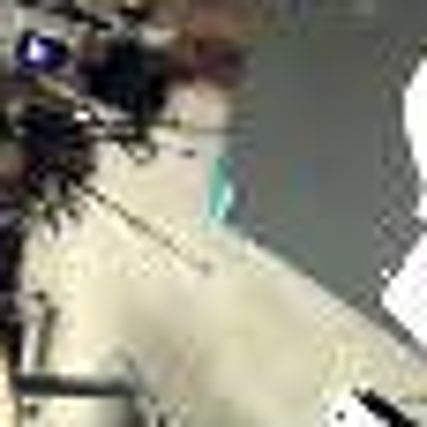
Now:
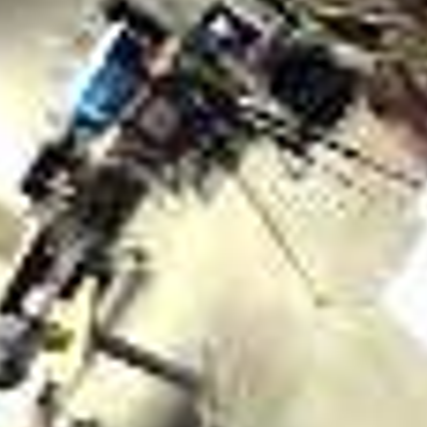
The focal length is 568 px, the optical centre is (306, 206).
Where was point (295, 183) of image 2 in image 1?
[146, 171]
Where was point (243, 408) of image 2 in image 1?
[177, 389]
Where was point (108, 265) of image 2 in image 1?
[17, 316]
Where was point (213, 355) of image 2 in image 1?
[133, 358]
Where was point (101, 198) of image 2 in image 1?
out of view
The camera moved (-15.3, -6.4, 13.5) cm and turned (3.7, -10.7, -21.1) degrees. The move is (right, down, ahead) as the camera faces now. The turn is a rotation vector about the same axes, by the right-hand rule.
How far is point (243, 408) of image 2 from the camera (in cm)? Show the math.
In image 1: (177, 389)
Lens distortion: too large to triangulate
Depth by eye ≈ 232.2 cm
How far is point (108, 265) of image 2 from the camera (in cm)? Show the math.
In image 1: (17, 316)
Lens distortion: too large to triangulate
Depth by eye ≈ 475.8 cm
